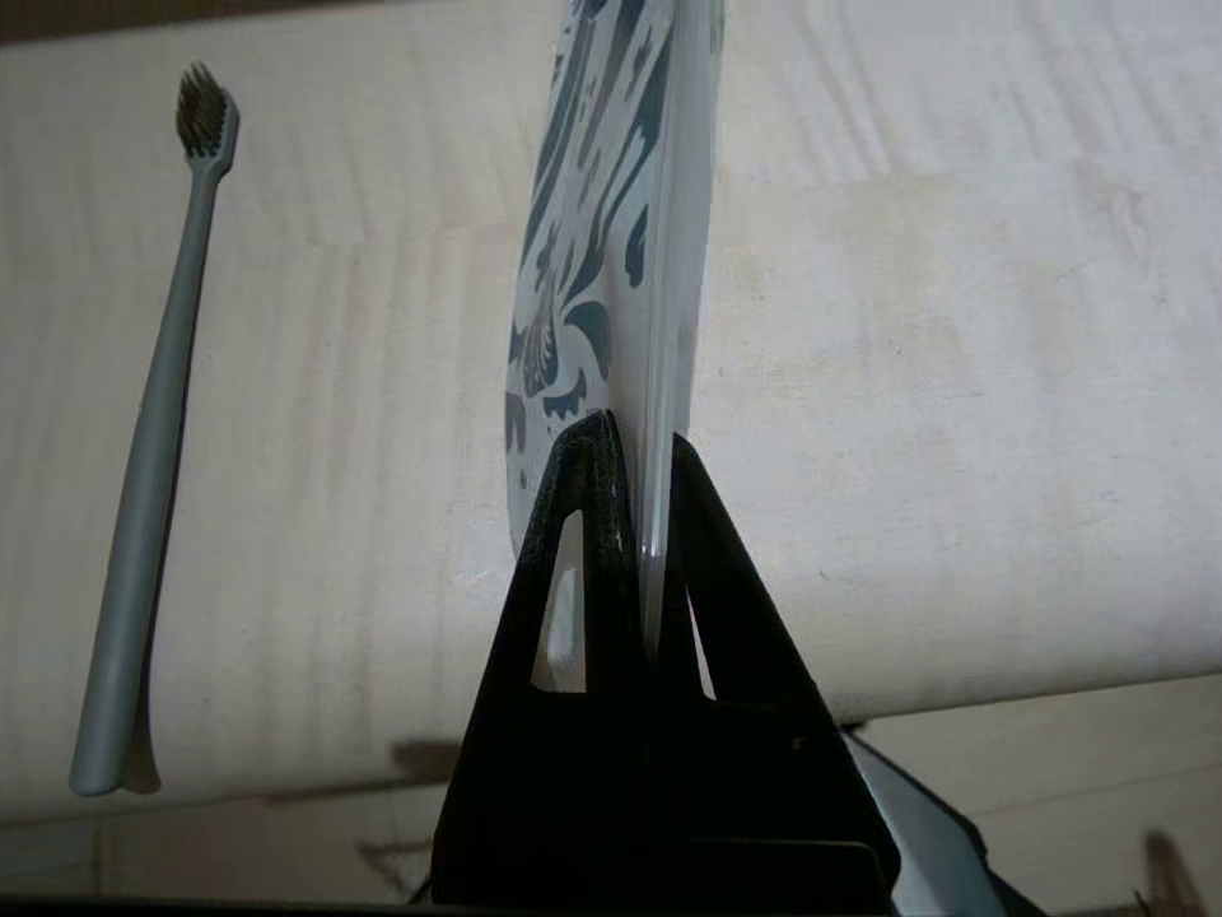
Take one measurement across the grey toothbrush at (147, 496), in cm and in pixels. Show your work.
Real span ≈ 17.7 cm
Endpoints: (100, 794), (213, 79)
Span in the image = √((213 - 100)² + (794 - 79)²) = 724 px
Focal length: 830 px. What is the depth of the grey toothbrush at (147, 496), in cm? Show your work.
Distance = focal length · real span / span in the image = 830 · 17.7 / 724 = 20.3 cm
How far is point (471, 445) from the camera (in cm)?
19.8
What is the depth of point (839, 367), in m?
0.202
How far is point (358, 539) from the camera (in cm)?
19.3
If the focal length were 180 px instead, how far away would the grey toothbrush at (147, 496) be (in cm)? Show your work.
Distance = focal length · real span / span in the image = 180 · 17.7 / 724 = 4.4 cm
